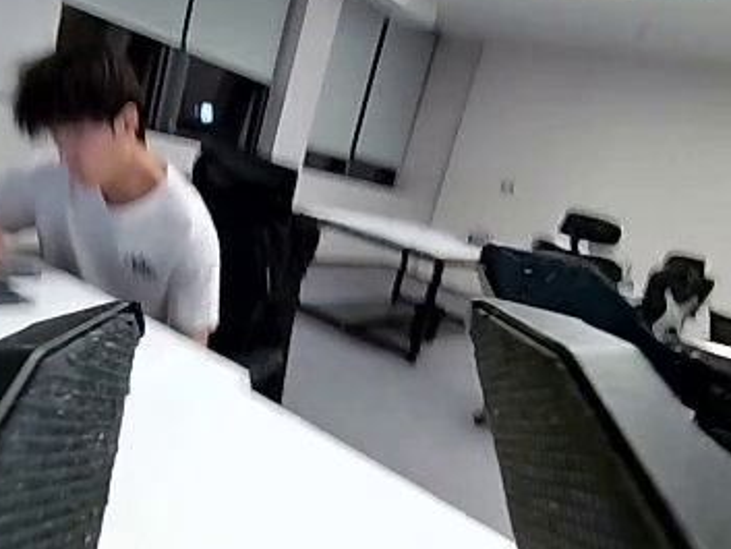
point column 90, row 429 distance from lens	3.1 in
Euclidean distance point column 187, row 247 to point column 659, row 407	43.0 in
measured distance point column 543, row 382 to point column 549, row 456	0.3 in
